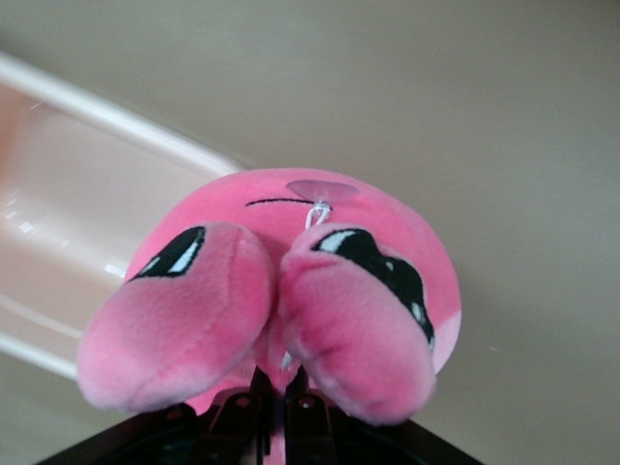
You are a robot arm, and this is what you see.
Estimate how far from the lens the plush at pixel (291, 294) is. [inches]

4.5 in

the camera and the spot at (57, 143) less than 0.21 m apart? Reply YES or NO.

NO

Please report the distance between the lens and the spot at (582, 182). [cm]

42.2 cm

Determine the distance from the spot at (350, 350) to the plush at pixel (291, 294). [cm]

2.5 cm

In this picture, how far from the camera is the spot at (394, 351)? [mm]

99 mm

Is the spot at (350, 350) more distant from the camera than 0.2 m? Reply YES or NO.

NO

